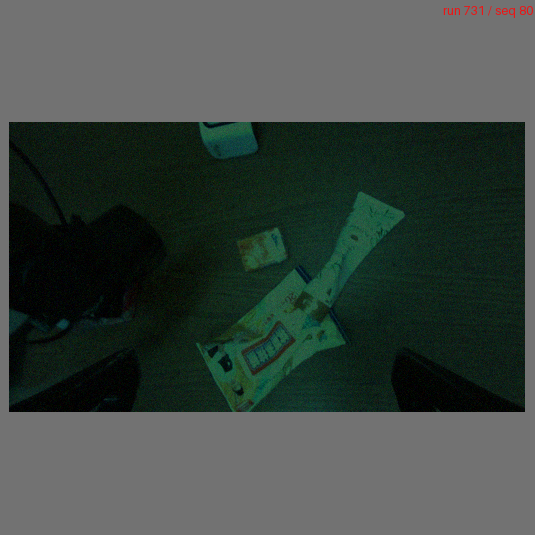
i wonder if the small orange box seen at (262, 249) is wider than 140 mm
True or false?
False.
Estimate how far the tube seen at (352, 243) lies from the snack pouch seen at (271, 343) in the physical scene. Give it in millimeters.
190
